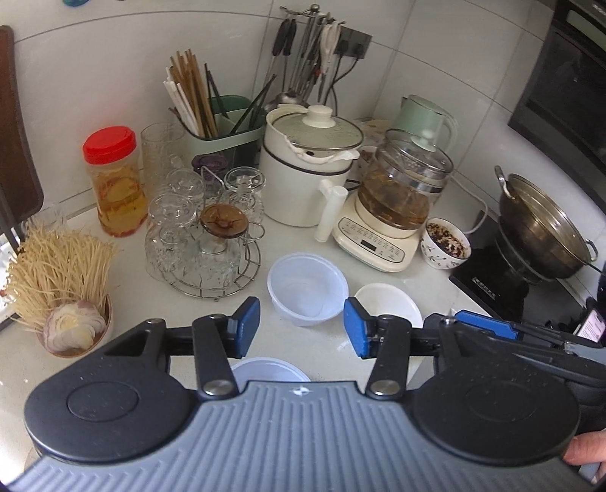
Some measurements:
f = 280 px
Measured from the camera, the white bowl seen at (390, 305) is 0.44 metres away.
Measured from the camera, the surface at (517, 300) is 0.55 metres away.
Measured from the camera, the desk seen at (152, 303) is 0.37 metres away.
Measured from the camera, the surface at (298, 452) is 0.04 metres away.
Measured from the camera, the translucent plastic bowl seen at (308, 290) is 0.46 metres away.
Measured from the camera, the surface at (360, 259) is 0.51 metres away.
